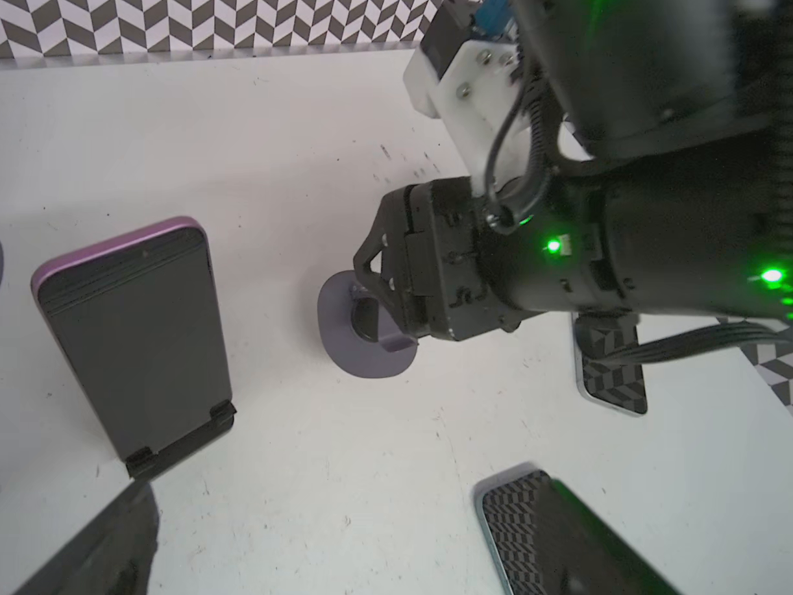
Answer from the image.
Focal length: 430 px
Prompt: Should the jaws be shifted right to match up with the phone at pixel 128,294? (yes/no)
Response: No

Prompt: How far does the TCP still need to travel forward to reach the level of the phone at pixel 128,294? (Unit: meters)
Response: 0.107 meters

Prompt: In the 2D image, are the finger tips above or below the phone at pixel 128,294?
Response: Below

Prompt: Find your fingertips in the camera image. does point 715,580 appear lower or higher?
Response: Lower

